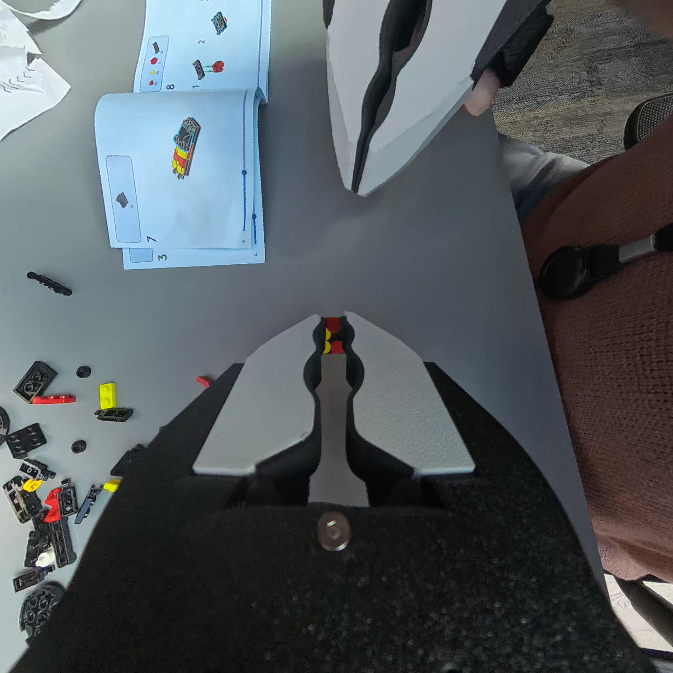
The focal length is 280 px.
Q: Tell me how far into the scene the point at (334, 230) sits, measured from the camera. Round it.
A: 8 inches or so.
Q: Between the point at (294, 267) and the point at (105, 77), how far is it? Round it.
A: Roughly 9 inches.
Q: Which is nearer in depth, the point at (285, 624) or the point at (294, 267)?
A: the point at (285, 624)
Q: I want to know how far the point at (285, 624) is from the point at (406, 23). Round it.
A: roughly 7 inches
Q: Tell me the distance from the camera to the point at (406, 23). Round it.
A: Estimated at 5 inches.
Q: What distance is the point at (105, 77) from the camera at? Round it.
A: Approximately 9 inches.
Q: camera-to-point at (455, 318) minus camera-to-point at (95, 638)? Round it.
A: Roughly 6 inches.
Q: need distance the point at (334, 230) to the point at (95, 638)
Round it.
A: 8 inches or so.
